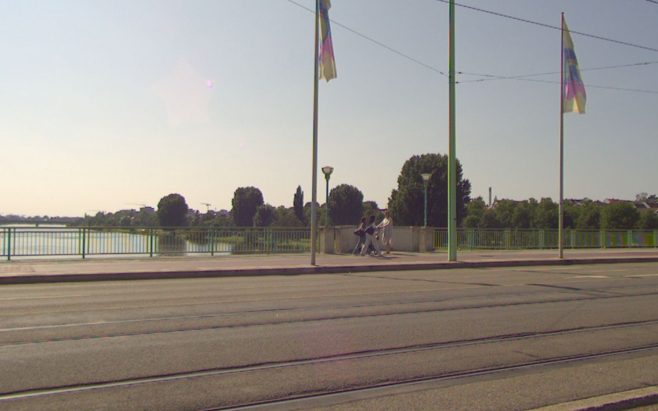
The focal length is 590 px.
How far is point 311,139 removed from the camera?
19177mm

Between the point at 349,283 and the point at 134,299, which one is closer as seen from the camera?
the point at 134,299

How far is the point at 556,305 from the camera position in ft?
31.5

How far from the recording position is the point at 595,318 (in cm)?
857

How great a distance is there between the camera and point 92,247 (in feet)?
65.2

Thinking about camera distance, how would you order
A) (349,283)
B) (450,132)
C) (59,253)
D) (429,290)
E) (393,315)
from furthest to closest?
(450,132) > (59,253) > (349,283) > (429,290) > (393,315)

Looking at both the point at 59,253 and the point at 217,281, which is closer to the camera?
the point at 217,281

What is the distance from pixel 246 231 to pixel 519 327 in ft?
53.8

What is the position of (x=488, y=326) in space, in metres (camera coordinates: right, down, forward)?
(2.02, 1.49, 7.71)

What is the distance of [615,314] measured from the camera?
8.94 m

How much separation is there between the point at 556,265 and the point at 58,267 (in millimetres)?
15313

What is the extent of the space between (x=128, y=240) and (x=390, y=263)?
9.25 meters

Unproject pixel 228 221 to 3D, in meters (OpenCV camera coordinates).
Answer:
(-3.91, 0.59, 22.58)

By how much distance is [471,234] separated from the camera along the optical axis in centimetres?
2944

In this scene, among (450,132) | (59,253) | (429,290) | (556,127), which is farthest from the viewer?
(556,127)

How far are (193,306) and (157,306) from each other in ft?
1.77

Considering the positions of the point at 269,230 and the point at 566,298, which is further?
the point at 269,230

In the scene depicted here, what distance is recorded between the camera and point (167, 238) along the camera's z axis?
70.2 ft

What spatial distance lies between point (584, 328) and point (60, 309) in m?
7.06

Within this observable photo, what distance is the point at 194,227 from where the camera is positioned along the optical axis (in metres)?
21.9

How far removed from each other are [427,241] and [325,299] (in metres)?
18.3

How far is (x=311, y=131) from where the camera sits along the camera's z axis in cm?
1917

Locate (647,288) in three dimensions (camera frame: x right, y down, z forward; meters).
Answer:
(6.34, 1.60, 12.39)
